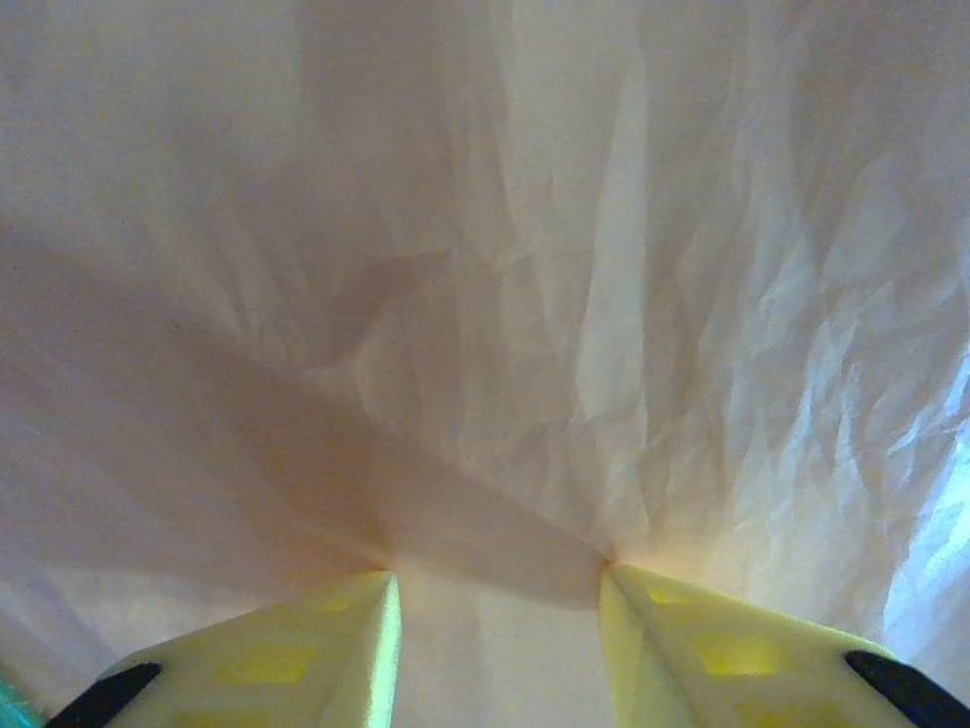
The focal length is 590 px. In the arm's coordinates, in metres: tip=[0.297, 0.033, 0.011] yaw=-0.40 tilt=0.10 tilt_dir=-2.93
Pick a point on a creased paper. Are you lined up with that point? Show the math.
Creased paper: at (485, 228)
Where the gripper would land: (501, 589)
Error right in the picture ≈ -0.001 m
Error up in the picture ≈ 0.058 m
Picture right, in the arm's axes = (cos(yaw), sin(yaw)) = (cos(-0.40), sin(-0.40)) = (0.921, -0.389)
Picture up, in the arm's axes = (-sin(yaw), cos(yaw)) = (0.389, 0.921)
Move = error right · picture right + error up · picture up = -0.001 · (0.921, -0.389) + 0.058 · (0.389, 0.921) = (0.022, 0.054) m
Goal = tip + move = (0.297, 0.033) + (0.022, 0.054) = (0.319, 0.087) m
Length of the move = √(0.022² + 0.054²) = 0.058 m
Lined up (within 0.02 m)? 0.058 ≥ 0.02, so no
